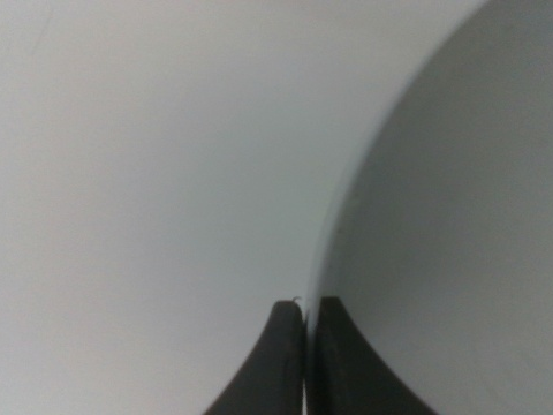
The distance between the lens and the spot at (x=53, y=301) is 20.0 centimetres.
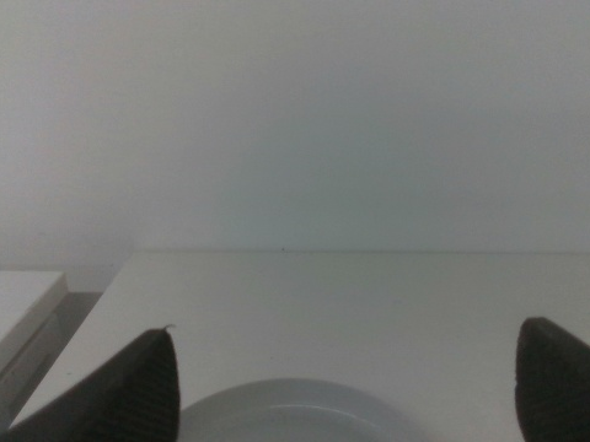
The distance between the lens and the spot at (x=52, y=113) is 61.4 centimetres.
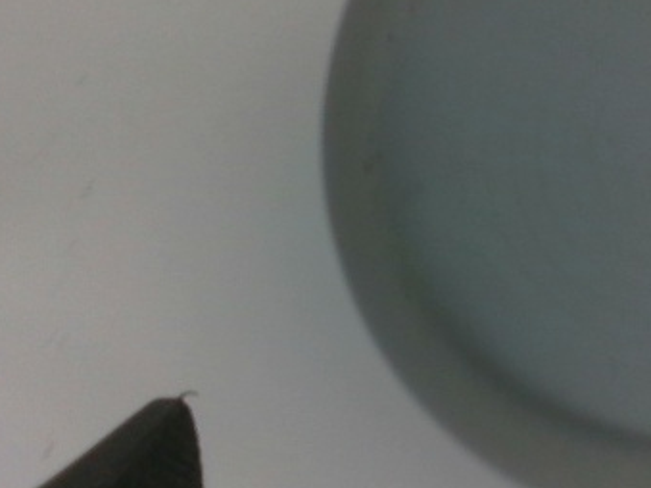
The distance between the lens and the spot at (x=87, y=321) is 23.5 centimetres.
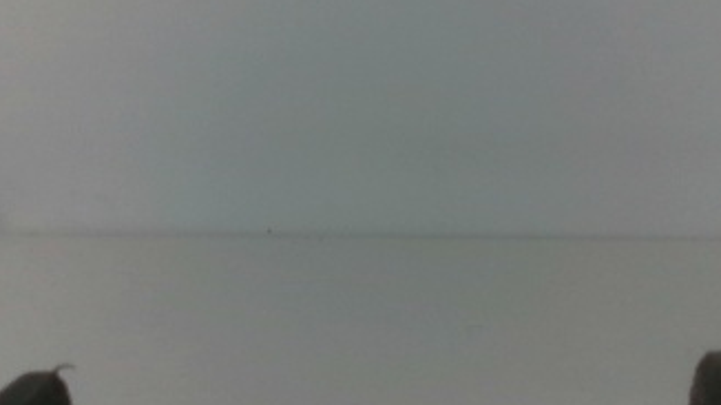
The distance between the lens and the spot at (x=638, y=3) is 59.9 centimetres.
